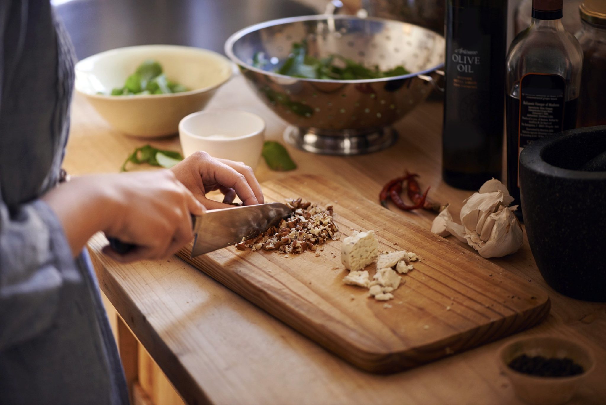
Q1. Given the chef's knife at (x=225, y=226) and the stainless steel colander at (x=340, y=99), return the one farther from the camera.
Options: the stainless steel colander | the chef's knife
A1. the stainless steel colander

Q2. depth of the pile of chopped nuts at (x=296, y=230)
Options: 48.2 cm | 94.1 cm | 183.8 cm
A2. 94.1 cm

Q3. What depth would a depth sensor at the camera report for the crumbled white cheese at (x=385, y=265)?
Options: 87.7 cm | 156.4 cm
A3. 87.7 cm

